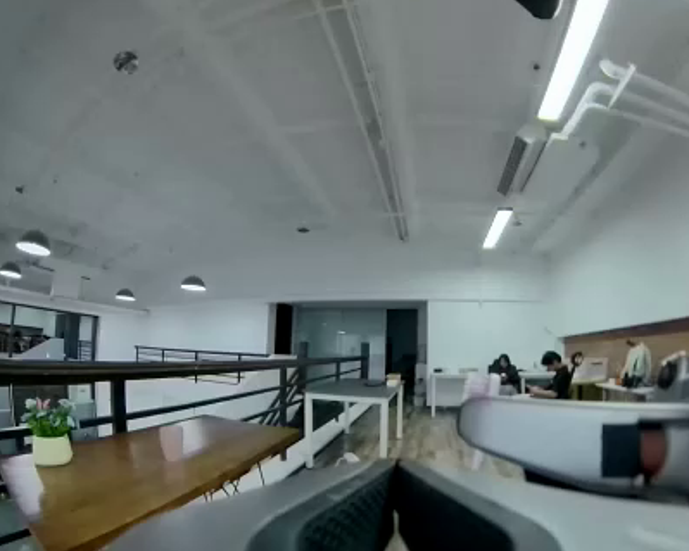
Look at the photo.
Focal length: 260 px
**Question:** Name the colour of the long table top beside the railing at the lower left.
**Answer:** The table top is brown.

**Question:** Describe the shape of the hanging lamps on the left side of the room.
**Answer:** The hanging lamps are dome-shaped.

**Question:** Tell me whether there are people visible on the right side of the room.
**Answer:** Yes, there are.

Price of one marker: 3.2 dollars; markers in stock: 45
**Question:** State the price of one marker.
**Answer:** 3.2 dollars

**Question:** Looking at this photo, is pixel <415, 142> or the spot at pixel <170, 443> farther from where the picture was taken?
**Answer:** Pixel <415, 142>.

